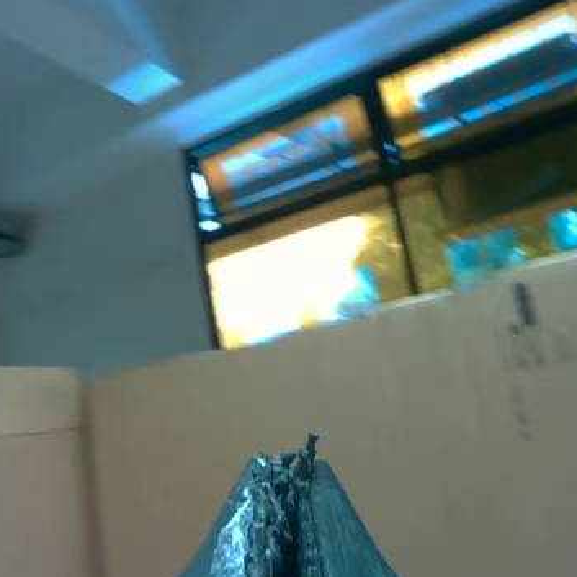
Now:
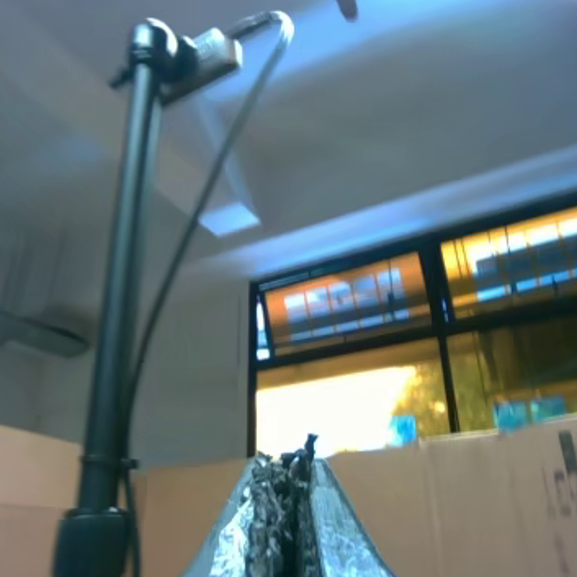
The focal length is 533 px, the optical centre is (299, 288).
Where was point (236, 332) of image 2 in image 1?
[176, 207]
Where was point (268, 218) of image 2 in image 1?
[188, 75]
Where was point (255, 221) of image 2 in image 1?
[174, 81]
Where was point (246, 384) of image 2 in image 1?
[195, 259]
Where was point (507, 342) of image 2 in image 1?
[457, 178]
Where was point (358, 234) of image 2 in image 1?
[290, 81]
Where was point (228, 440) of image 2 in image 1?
[187, 318]
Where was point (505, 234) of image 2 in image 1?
[446, 61]
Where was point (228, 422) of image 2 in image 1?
[186, 300]
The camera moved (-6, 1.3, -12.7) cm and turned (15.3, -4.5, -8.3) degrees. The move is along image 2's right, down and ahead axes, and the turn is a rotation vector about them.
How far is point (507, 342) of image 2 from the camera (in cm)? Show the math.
In image 1: (457, 178)
Lens distortion: small
Corrected for the turn = (457, 178) rotated by (-15.3, 4.5, 8.3) degrees = (506, 348)
Parallax in y = 348 − 342 = 6 px, too small to triangulate
Depth ≈ 282.8 cm
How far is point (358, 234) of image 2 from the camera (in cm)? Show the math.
In image 1: (290, 81)
Lens distortion: small
Corrected for the turn = (290, 81) rotated by (-15.3, 4.5, 8.3) degrees = (350, 236)
Parallax in x = 350 − 358 = -8 px, too small to triangulate
Depth ≈ 314.2 cm
